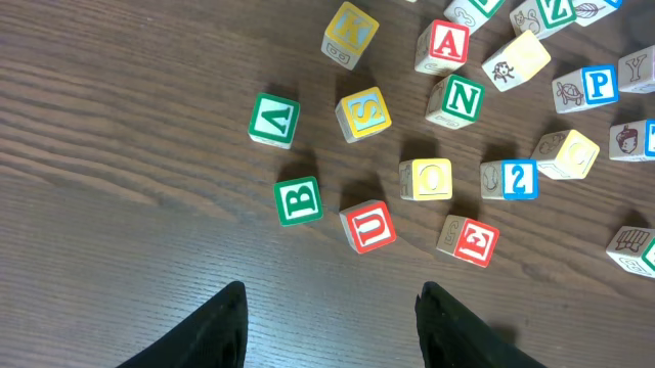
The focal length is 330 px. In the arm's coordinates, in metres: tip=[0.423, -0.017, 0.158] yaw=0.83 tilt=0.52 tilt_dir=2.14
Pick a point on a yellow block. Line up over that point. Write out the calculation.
Yellow block: at (528, 56)
Where the gripper would land: (297, 237)
Gap right in the picture ~ 0.172 m
Gap up in the picture ~ 0.140 m
Picture right, in the arm's axes = (cos(yaw), sin(yaw)) = (cos(0.83), sin(0.83)) = (0.675, 0.738)
Picture up, in the arm's axes = (-sin(yaw), cos(yaw)) = (-0.738, 0.675)
Move = gap right * picture right + gap up * picture up = 0.172 * (0.675, 0.738) + 0.140 * (-0.738, 0.675) = (0.013, 0.221) m
New position = tip + move = (0.423, -0.017) + (0.013, 0.221) = (0.436, 0.204) m
Length of the move = sqrt(0.013**2 + 0.221**2) = 0.221 m
Lined up before moving (within 0.02 m)? 0.221 >= 0.02, so no
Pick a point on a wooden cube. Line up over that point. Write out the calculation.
Wooden cube: at (351, 30)
Where the gripper would land: (297, 237)
Gap right in the picture ~ 0.034 m
Gap up in the picture ~ 0.149 m
Picture right, in the arm's axes = (cos(yaw), sin(yaw)) = (cos(0.83), sin(0.83)) = (0.675, 0.738)
Picture up, in the arm's axes = (-sin(yaw), cos(yaw)) = (-0.738, 0.675)
Move = gap right * picture right + gap up * picture up = 0.034 * (0.675, 0.738) + 0.149 * (-0.738, 0.675) = (-0.087, 0.126) m
New position = tip + move = (0.423, -0.017) + (-0.087, 0.126) = (0.336, 0.109) m
Length of the move = sqrt((-0.087)**2 + 0.126**2) = 0.153 m
Lined up before moving (within 0.02 m)? 0.153 >= 0.02, so no
